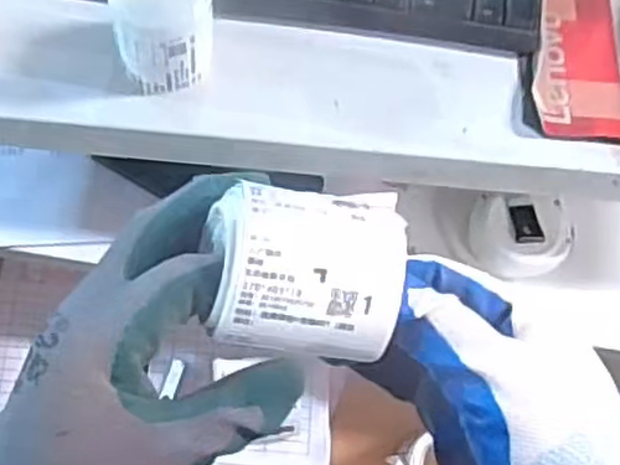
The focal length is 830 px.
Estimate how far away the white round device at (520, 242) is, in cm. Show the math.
Endpoints: (465, 236), (575, 236)
Real span ≈ 7.5 cm
Apparent span = 575 − 465 = 110 px
Distance = focal length × real span ÷ apparent span = 830 × 7.5 ÷ 110 = 56.6 cm
